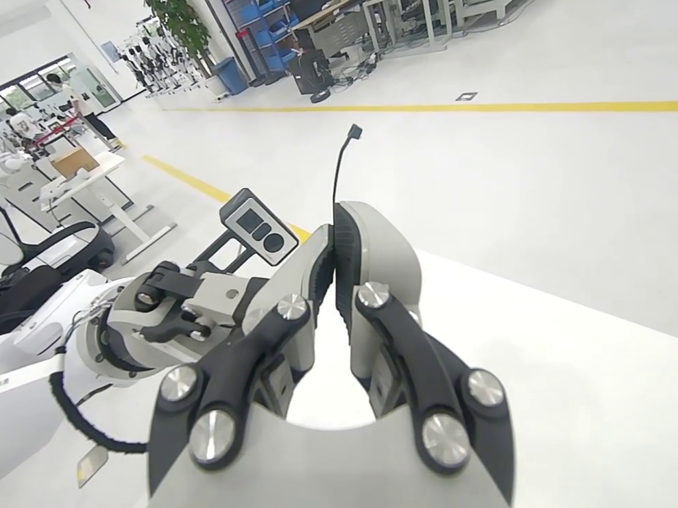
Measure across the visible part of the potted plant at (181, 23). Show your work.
True size: about 52.0 cm
Opposite edges: (170, 33), (195, 11)
Apparent size = sqrt((195 - 170)^2 + (33 - 11)^2) = 33 px
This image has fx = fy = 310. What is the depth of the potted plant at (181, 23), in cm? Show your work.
Depth = focal length * true size / apparent size = 310 * 52.0 / 33 = 488.5 cm
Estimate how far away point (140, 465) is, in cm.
121.0
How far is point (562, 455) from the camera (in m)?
0.300
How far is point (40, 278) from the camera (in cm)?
181.7
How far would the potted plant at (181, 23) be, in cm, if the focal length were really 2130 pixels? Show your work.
Depth = focal length * true size / apparent size = 2130 * 52.0 / 33 = 3356.4 cm
